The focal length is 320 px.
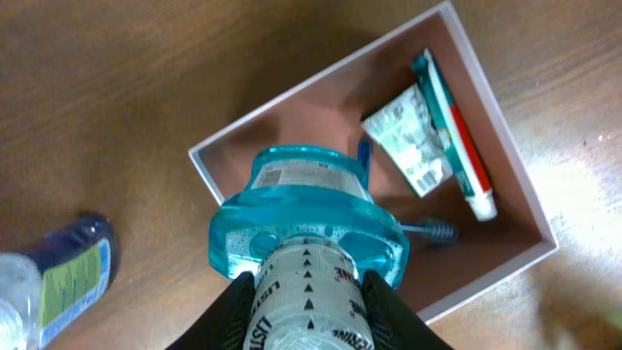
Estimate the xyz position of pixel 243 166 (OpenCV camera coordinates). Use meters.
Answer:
(-0.063, -0.008, 0.292)

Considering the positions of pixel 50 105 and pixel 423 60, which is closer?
pixel 423 60

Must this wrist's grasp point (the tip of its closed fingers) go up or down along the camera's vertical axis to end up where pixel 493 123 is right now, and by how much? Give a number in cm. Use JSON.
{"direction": "up", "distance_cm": 6.9}

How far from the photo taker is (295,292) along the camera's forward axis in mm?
77

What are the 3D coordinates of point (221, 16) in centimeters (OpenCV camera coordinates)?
(-8.0, -14.1, 27.6)

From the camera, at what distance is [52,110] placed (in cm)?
28.0

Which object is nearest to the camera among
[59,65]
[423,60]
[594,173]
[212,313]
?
[212,313]

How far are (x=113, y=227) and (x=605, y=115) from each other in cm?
48.8

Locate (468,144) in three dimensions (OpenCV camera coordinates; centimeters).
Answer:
(12.3, -2.5, 24.7)

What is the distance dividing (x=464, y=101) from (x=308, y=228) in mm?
185

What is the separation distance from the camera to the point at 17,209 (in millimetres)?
292

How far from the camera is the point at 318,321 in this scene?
70mm

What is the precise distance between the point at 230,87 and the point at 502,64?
25.3cm

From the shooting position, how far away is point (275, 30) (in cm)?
28.0

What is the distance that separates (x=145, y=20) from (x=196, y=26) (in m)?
0.045

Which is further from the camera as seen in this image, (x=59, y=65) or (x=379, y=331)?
(x=59, y=65)

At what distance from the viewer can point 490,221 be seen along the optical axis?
0.290m

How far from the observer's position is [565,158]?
0.309 meters

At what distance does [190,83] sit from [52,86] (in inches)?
4.75

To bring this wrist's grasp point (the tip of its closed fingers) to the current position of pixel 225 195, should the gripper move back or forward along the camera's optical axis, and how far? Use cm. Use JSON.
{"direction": "forward", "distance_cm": 11.9}

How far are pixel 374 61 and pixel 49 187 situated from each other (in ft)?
1.054

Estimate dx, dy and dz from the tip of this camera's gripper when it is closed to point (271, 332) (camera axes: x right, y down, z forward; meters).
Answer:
(-0.008, 0.002, -0.024)

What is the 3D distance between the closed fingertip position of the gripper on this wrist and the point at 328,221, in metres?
0.024

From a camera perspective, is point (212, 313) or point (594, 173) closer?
point (212, 313)

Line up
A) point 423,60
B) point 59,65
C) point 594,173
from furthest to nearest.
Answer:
1. point 594,173
2. point 59,65
3. point 423,60

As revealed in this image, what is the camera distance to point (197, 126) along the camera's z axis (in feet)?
0.947

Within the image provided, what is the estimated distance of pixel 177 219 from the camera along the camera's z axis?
300 millimetres
